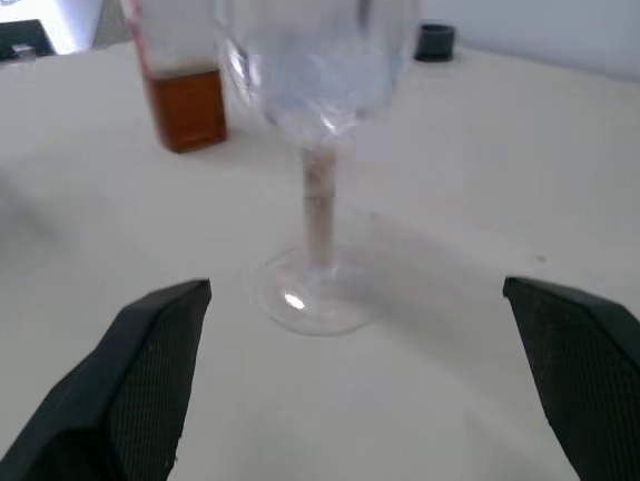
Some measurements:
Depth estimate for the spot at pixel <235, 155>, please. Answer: From where the picture was taken, the spot at pixel <235, 155> is about 363 millimetres away.
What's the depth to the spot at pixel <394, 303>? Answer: The distance from the camera to the spot at pixel <394, 303> is 221 millimetres.
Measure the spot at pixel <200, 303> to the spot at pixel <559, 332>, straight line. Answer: In the real scene, the spot at pixel <200, 303> and the spot at pixel <559, 332> are separated by 71 millimetres, point to point.
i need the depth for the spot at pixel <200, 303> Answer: The spot at pixel <200, 303> lies at roughly 95 millimetres from the camera.
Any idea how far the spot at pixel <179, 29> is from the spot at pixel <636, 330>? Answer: The distance of the spot at pixel <179, 29> from the spot at pixel <636, 330> is about 315 millimetres.
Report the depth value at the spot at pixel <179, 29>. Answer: Relative to the camera, the spot at pixel <179, 29> sits at a depth of 301 millimetres.
